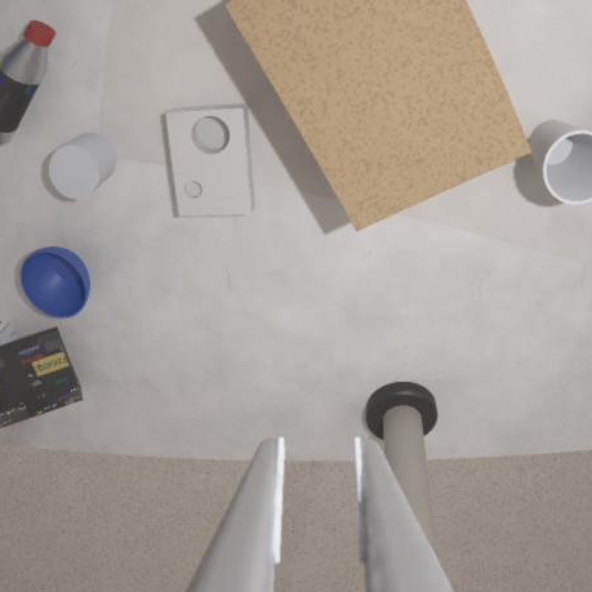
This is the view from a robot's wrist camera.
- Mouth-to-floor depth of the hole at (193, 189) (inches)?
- 0.3 inches
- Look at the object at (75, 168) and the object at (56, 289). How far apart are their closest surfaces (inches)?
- 2.7 inches
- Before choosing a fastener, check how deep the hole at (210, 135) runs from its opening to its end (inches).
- 0.7 inches
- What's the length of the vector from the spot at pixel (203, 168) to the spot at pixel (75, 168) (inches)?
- 5.0 inches
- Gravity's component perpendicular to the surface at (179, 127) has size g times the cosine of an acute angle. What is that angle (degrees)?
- 0 degrees
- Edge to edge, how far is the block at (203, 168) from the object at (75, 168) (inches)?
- 2.7 inches
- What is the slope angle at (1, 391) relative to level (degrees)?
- 30 degrees
